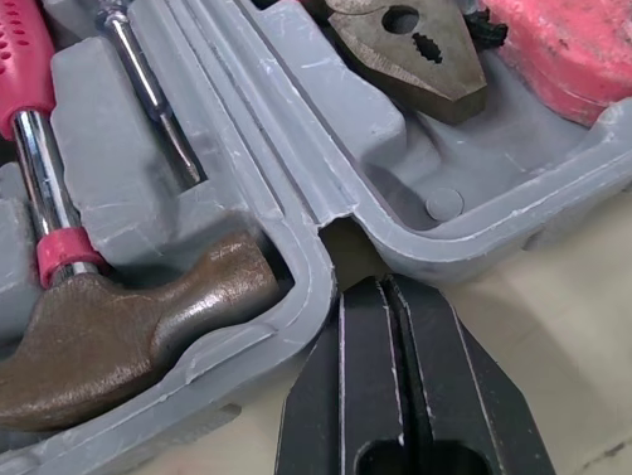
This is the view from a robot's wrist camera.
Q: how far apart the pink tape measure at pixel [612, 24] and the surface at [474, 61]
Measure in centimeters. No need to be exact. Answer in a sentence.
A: Measured point to point, the pink tape measure at pixel [612, 24] and the surface at [474, 61] are 3 centimeters apart.
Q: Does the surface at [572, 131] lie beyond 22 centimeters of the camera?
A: no
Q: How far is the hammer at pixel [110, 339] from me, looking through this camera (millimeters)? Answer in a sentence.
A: The z-distance from the camera to the hammer at pixel [110, 339] is 85 millimeters.
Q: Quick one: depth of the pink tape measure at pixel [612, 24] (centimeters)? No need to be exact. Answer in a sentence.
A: From the lens, the pink tape measure at pixel [612, 24] is about 10 centimeters away.
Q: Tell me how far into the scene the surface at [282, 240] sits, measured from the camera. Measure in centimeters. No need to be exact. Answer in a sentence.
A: The surface at [282, 240] lies at roughly 9 centimeters from the camera.
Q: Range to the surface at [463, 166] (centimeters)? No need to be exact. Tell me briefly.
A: The surface at [463, 166] sits 11 centimeters from the camera.
